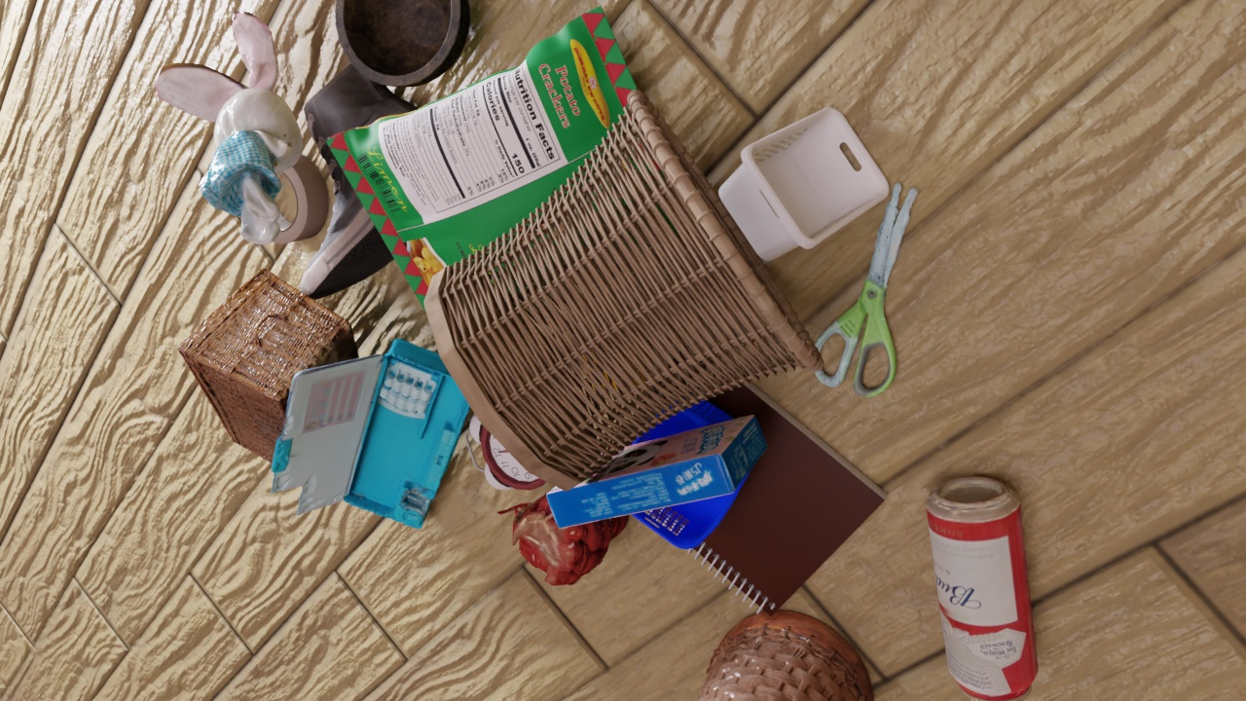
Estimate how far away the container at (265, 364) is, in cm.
89.6
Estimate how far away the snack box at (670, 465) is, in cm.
68.9
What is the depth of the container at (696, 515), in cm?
76.0
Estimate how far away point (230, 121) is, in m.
0.743
